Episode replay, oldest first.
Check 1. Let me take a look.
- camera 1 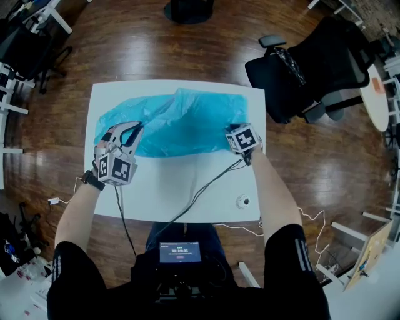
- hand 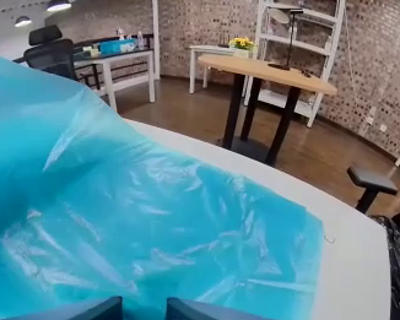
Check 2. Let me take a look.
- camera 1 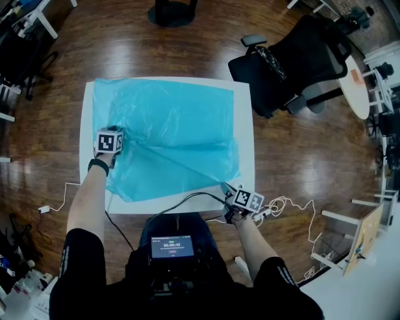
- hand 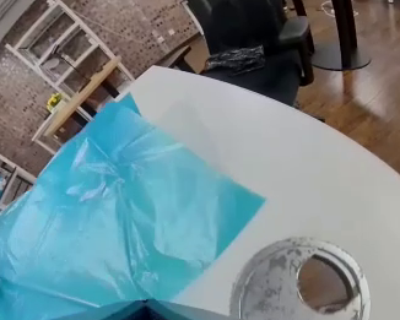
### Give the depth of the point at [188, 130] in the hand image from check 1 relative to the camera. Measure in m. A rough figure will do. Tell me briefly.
2.1 metres.

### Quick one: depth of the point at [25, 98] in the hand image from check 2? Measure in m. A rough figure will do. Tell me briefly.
I'd estimate 2.5 metres.

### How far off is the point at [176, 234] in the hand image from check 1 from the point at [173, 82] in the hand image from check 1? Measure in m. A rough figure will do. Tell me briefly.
Roughly 4.0 metres in a straight line.

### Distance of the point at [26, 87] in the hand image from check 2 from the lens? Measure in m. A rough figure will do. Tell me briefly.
That's 2.5 metres.

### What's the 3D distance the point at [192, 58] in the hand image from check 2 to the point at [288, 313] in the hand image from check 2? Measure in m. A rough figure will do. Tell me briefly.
Somewhere around 3.3 metres.

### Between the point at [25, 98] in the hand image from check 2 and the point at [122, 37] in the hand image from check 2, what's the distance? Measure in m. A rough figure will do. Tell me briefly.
I get 2.1 metres.

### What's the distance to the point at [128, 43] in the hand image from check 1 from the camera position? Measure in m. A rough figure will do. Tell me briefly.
About 2.2 metres from the camera.

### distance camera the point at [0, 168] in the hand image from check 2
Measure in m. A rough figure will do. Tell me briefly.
Its depth is about 1.7 metres.

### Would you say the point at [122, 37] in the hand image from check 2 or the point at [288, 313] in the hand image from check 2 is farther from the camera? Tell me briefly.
The farther one is the point at [122, 37] in the hand image from check 2.

